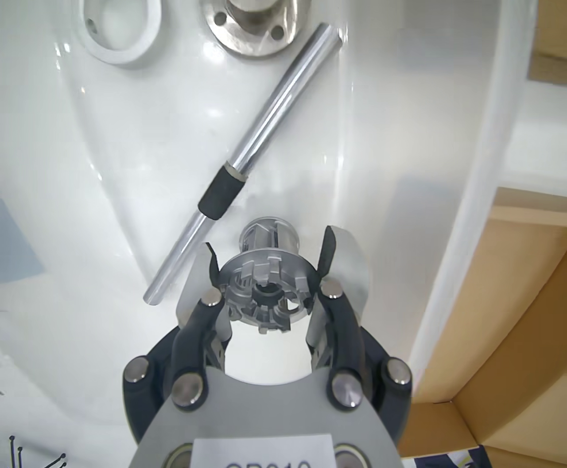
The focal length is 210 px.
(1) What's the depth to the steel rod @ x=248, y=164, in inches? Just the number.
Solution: 5.7
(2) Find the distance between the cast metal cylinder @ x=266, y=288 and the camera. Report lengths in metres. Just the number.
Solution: 0.113
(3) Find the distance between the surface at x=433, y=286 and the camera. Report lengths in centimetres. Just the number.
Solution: 19.7
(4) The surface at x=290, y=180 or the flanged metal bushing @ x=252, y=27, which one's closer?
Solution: flanged metal bushing @ x=252, y=27
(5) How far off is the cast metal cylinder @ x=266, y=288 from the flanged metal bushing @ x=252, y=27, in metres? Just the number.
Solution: 0.139
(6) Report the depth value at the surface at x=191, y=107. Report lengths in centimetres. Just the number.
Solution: 13.3
